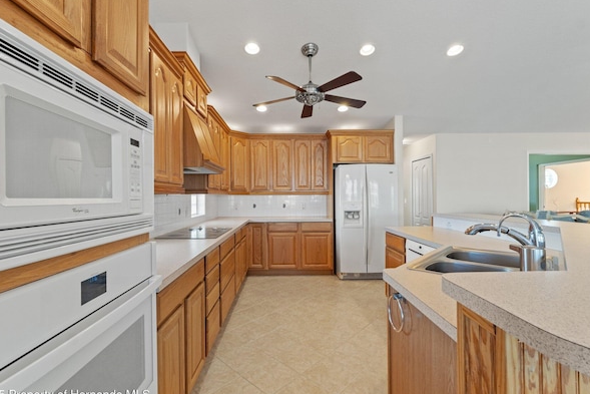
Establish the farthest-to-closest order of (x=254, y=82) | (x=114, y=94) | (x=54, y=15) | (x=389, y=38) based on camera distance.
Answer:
1. (x=254, y=82)
2. (x=389, y=38)
3. (x=114, y=94)
4. (x=54, y=15)

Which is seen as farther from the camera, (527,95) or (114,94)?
(527,95)

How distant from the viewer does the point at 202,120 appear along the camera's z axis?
7.91 ft

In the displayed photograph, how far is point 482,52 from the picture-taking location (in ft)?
10.1

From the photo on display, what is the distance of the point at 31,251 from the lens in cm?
45

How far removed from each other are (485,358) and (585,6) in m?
3.82

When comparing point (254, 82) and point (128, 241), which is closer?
point (128, 241)

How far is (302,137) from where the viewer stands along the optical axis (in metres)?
4.33

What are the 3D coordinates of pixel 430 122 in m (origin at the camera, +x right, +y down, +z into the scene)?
(2.35, -1.29, 4.62)

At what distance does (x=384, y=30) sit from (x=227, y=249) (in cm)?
266

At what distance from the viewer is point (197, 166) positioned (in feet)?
6.71

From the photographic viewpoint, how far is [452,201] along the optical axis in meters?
5.12

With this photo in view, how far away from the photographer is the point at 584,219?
11.4 feet

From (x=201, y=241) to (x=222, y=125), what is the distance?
2.17m

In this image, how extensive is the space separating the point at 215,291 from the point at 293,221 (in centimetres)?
215

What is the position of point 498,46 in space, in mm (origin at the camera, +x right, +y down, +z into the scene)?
(2283, -1690, 3013)

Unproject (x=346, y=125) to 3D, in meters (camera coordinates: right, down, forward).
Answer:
(0.88, -1.23, 4.56)

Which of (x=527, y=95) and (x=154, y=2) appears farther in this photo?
(x=527, y=95)

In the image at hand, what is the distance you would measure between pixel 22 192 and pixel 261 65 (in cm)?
303

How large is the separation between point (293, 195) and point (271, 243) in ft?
3.36

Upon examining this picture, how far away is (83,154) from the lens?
58cm

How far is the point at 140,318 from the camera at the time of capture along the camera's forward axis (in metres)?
0.83

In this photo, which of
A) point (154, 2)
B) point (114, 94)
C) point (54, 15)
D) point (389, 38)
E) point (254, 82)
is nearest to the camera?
point (54, 15)
